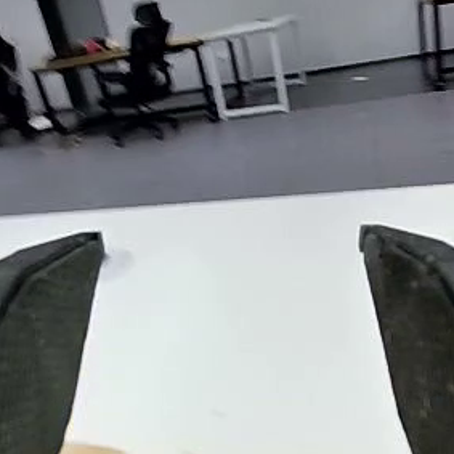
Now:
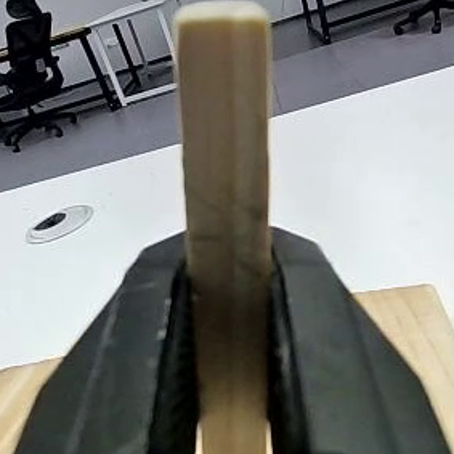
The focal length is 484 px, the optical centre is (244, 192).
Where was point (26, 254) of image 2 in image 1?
hidden
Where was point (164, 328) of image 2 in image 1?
on the gripper
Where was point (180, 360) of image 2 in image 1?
on the gripper
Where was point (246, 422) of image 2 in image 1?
out of view
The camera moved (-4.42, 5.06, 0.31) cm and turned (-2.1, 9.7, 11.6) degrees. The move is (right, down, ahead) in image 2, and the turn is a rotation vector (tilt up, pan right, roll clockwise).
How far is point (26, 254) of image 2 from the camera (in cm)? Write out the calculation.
Same point in image 1: hidden, so can't triangulate
Depth by eye ≈ 39.2 cm
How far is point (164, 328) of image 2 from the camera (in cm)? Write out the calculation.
Same point in image 1: it moves with the camera, so can't triangulate
Depth by eye ≈ 6.6 cm
